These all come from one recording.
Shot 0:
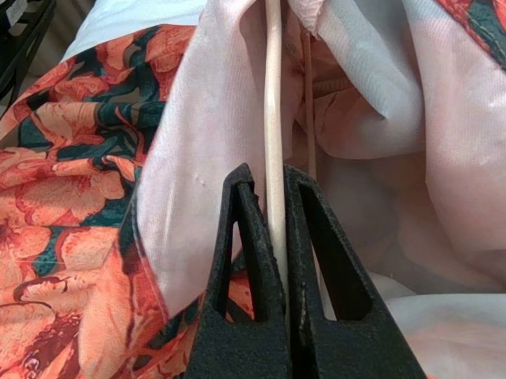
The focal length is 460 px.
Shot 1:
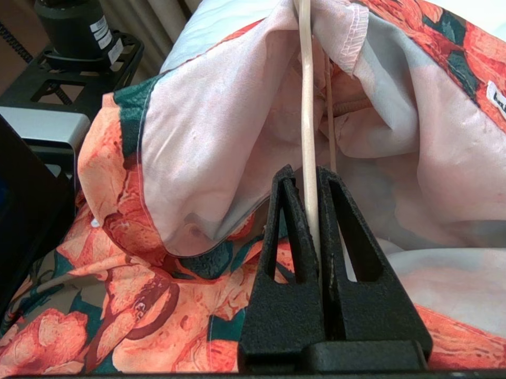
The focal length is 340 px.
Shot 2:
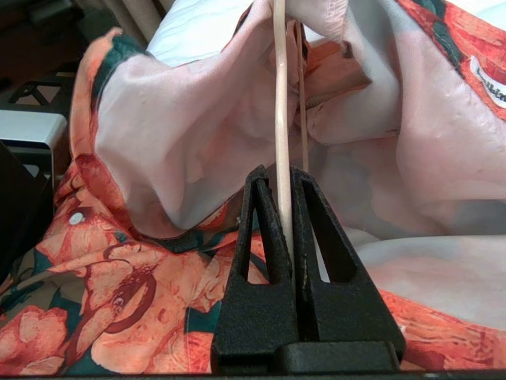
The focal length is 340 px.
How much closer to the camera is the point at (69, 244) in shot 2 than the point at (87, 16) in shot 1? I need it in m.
0.256 m
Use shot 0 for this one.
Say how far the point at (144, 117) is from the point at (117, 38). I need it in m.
0.116 m
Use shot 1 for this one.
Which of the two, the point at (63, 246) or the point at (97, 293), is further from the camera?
the point at (63, 246)
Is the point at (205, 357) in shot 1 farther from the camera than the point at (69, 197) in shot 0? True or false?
false
